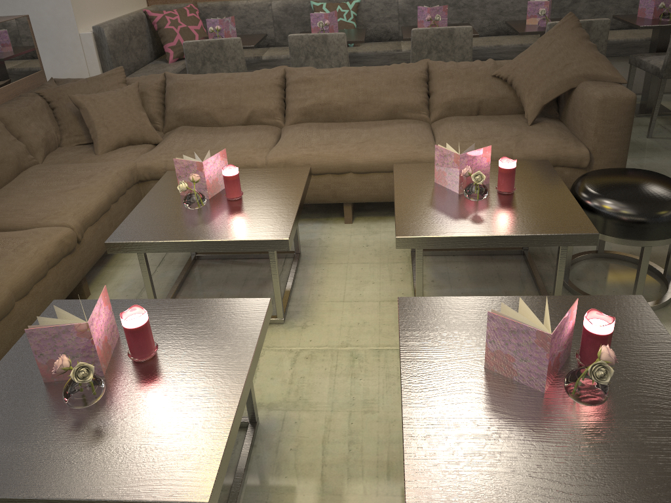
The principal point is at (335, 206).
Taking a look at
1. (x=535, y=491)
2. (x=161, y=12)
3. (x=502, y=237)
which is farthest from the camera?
(x=161, y=12)

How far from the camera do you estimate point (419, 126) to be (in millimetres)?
3023

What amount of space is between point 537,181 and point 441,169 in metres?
0.38

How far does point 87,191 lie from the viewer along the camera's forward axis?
252 centimetres

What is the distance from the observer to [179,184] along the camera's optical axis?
7.19ft

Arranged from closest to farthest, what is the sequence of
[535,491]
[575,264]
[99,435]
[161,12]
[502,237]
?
[535,491], [99,435], [502,237], [575,264], [161,12]

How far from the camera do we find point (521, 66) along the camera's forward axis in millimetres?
2898

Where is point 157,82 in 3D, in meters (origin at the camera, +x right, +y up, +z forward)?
(-1.00, 0.70, 3.27)

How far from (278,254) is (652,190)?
154 centimetres

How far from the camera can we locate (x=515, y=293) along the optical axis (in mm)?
2307

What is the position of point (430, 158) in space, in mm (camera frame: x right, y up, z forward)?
(442, 220, 2701)

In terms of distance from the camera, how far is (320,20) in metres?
4.17

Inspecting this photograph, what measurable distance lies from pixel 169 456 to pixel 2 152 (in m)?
2.01

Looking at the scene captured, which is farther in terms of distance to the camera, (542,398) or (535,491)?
(542,398)

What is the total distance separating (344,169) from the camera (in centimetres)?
276

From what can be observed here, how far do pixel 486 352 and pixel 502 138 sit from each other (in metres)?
1.63

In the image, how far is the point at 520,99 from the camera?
2.92 metres

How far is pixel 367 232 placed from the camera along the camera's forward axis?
284 cm

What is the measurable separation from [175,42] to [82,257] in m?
2.77

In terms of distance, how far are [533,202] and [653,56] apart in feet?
7.87

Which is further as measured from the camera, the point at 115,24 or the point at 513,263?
the point at 115,24

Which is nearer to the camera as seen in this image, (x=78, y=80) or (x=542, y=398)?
(x=542, y=398)

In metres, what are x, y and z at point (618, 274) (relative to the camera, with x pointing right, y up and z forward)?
(1.16, -0.28, 2.38)
